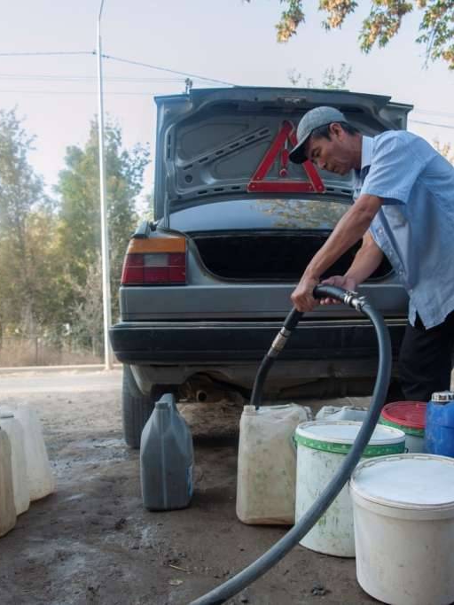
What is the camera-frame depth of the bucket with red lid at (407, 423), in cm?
226.0
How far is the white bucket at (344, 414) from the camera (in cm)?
240.6
